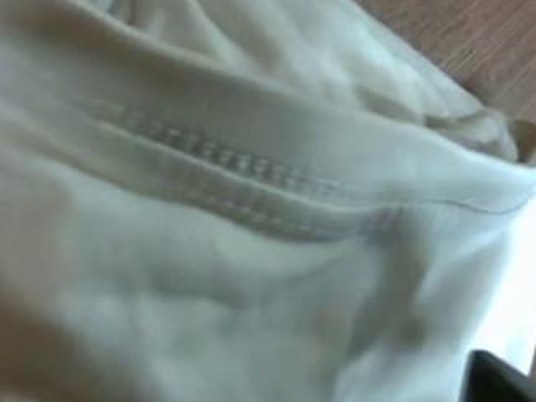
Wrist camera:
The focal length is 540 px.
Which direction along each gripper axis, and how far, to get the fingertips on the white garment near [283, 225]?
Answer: right by 0.005 m, then up by 0.022 m, then forward by 0.015 m
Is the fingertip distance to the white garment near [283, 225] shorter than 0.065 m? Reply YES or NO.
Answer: YES
